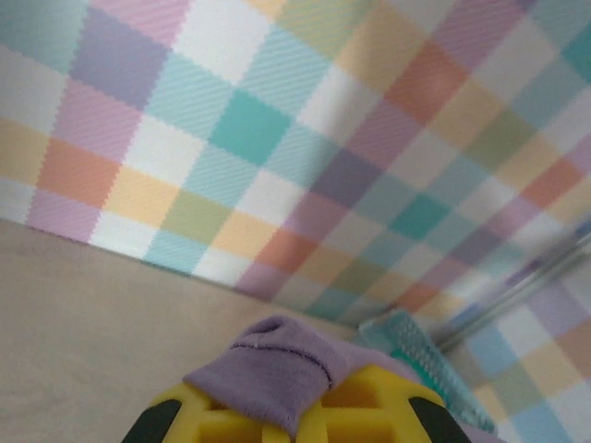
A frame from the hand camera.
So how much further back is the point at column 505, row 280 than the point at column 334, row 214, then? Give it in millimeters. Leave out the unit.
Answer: 212
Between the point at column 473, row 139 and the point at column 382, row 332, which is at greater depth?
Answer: point at column 382, row 332
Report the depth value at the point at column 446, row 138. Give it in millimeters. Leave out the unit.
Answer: 549
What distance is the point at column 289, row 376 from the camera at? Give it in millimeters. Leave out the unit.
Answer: 70
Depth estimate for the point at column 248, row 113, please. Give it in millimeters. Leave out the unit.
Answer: 477
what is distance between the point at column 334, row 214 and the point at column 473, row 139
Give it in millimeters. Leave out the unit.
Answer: 245
